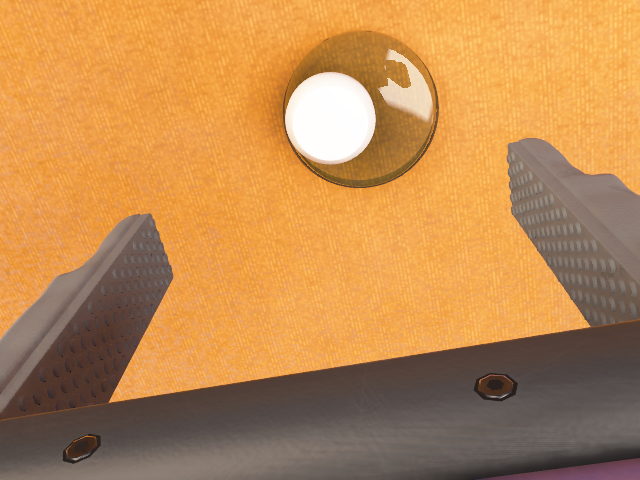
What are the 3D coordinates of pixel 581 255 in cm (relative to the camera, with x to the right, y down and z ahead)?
(5.5, 0.3, 12.5)

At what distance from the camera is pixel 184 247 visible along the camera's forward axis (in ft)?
1.156

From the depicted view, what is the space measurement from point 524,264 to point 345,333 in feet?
0.386

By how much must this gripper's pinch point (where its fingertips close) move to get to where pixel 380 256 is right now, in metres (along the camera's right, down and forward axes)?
(0.033, 0.018, 0.166)

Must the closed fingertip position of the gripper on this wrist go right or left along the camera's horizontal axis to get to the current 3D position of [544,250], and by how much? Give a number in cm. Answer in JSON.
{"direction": "right", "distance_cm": 5.5}

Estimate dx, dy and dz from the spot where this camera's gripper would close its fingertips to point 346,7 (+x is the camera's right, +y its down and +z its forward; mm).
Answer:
(10, -107, 107)

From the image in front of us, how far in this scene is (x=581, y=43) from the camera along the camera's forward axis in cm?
29.7

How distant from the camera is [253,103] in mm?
315

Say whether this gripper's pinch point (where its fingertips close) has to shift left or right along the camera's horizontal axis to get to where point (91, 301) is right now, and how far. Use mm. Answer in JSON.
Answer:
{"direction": "left", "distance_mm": 58}

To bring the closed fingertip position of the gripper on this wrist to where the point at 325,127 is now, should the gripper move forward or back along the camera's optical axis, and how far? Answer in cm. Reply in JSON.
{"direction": "forward", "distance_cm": 9.5}

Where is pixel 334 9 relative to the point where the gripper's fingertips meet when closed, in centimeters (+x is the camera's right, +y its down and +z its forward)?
(0.4, -10.7, 10.8)

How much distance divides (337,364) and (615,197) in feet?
0.920

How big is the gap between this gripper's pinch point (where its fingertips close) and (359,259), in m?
0.170

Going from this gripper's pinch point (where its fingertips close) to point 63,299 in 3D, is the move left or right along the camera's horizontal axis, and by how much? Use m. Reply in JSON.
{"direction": "left", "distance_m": 0.064}

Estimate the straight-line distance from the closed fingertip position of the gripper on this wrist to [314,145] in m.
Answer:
0.107

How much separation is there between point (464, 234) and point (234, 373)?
17.5 cm

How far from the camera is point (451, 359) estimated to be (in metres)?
0.073

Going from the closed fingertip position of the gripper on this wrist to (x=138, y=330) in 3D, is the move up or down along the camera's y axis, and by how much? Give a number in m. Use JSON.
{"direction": "down", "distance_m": 0.033}

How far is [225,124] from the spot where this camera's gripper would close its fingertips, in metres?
0.155

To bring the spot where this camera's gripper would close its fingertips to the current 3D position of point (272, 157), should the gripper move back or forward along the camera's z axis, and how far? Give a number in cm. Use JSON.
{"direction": "forward", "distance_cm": 14.2}
